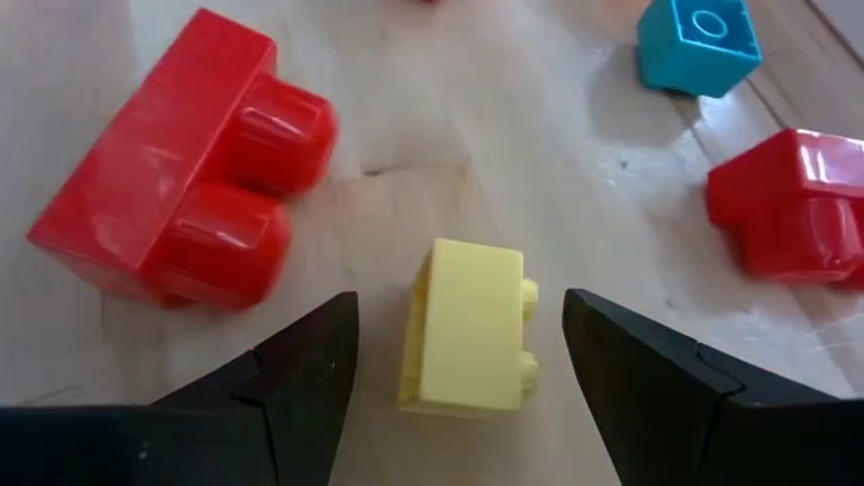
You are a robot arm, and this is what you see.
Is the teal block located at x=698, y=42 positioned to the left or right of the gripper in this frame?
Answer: In the photo, the teal block located at x=698, y=42 is found to the right of the gripper.
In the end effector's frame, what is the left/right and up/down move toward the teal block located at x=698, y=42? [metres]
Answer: The in-plane displacement from the gripper axis to the teal block located at x=698, y=42 amounts to 0.084 m to the right and 0.067 m up.
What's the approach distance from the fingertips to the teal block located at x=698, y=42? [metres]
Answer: Projected onto the approach axis, the distance from the fingertips to the teal block located at x=698, y=42 comes to 0.073 m.
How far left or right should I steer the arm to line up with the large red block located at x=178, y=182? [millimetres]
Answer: The lateral offset of the large red block located at x=178, y=182 from the gripper fingertips is 60 mm to the left.
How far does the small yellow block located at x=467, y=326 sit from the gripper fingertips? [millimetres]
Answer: The separation between the fingertips and the small yellow block located at x=467, y=326 measures 25 mm.
